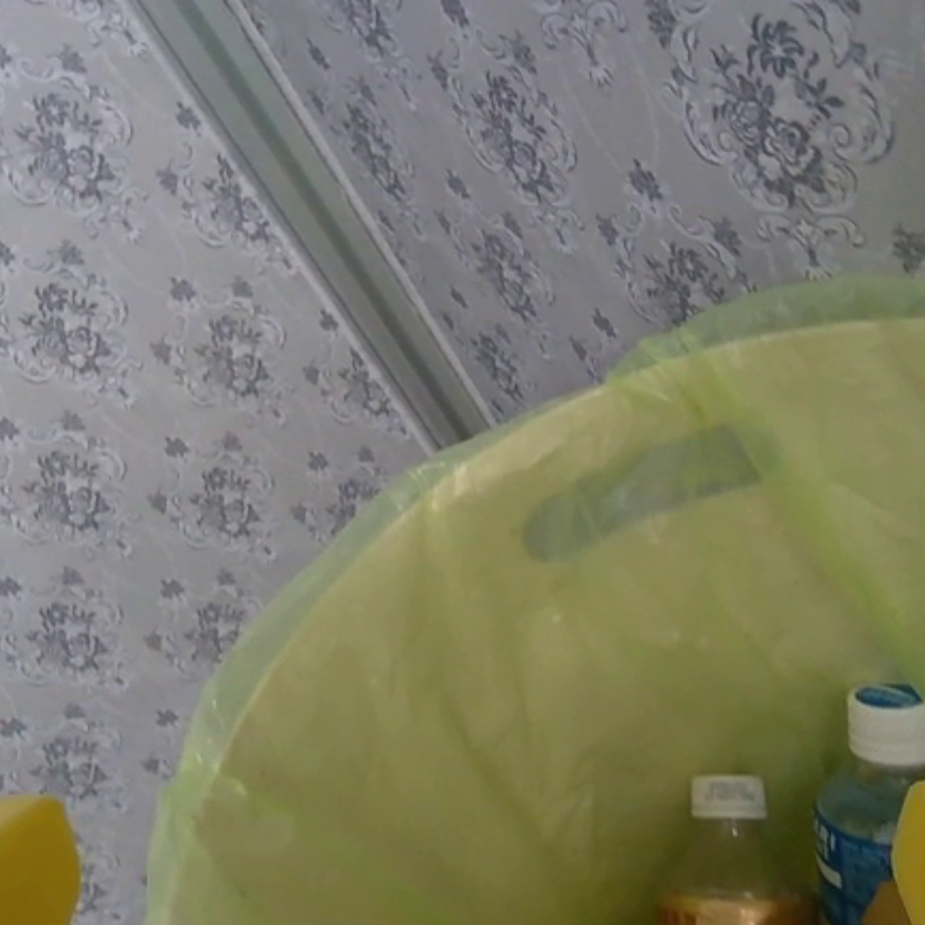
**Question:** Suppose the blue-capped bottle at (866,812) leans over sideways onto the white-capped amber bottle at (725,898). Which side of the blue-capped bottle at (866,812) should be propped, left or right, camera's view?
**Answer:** left

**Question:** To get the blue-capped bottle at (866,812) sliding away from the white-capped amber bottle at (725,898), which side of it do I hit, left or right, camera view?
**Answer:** left

